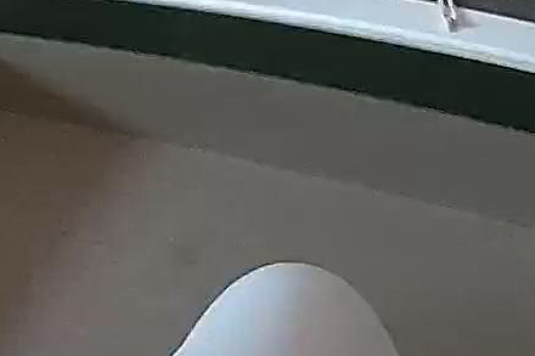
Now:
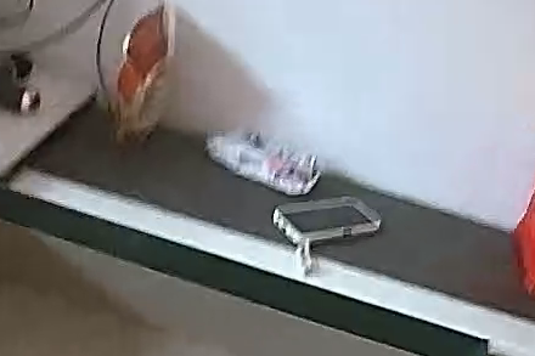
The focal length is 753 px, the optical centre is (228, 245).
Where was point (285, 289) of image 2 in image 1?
[303, 37]
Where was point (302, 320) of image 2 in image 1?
[340, 84]
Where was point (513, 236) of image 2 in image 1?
out of view
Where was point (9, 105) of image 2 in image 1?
out of view
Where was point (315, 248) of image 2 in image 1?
out of view
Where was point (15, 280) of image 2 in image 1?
out of view
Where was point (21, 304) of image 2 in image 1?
out of view
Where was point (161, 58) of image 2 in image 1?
out of view
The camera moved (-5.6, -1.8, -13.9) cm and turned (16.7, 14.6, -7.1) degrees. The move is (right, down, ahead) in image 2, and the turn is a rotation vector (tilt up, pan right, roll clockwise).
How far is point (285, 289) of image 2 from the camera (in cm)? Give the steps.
Same point in image 1: (303, 37)
Lens distortion: too large to triangulate
Estimated depth ≈ 35.2 cm
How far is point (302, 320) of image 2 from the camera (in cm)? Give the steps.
Same point in image 1: (340, 84)
Lens distortion: small
With the camera's turn undone = (340, 84) rotated by (-16.7, -14.6, 7.1) degrees = (151, 310)
Disparity in x = 151 - 302 = -151 px
Pixels from centre = 151 - 228 = -77 px
Depth = (focal length × move right - pixels from centre × move ahead) / disparity = (753 × (-5.6) - (-77) × (-13.9)) / (-151) = (-4216.8 - 1070.3) / (-151) = -5287.1 / (-151) = 35.0 cm
